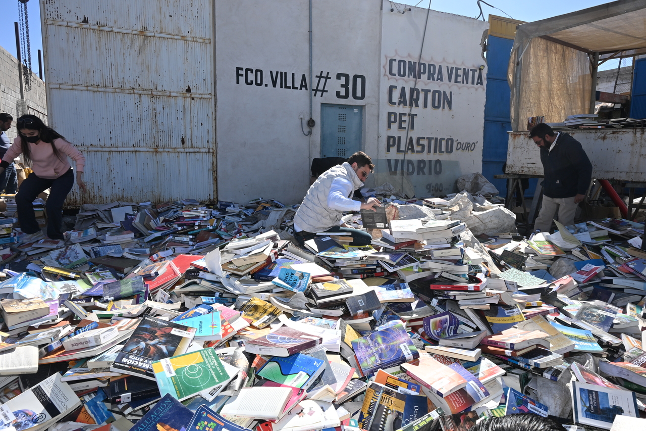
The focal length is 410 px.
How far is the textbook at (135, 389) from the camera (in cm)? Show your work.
Opposite edges: (106, 394), (156, 382)
Physical size ≈ 26.1 cm
Size in the image = √((156 - 106)² + (394 - 382)²) = 51 px
Depth = focal length · physical size / size in the image = 410 · 26.1 / 51 = 209.8 cm
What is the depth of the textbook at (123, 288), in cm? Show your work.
Opposite edges: (102, 293), (143, 283)
Physical size ≈ 34.5 cm
Size in the image = √((143 - 102)² + (293 - 283)²) = 42 px
Depth = focal length · physical size / size in the image = 410 · 34.5 / 42 = 336.8 cm
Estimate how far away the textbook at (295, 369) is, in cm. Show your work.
Opposite edges: (257, 374), (325, 366)
Physical size ≈ 38.3 cm
Size in the image = √((325 - 257)² + (374 - 366)²) = 68 px
Depth = focal length · physical size / size in the image = 410 · 38.3 / 68 = 230.9 cm
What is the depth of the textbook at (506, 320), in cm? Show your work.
Opposite edges: (489, 324), (519, 308)
Physical size ≈ 25.9 cm
Size in the image = √((519 - 489)² + (324 - 308)²) = 34 px
Depth = focal length · physical size / size in the image = 410 · 25.9 / 34 = 312.3 cm
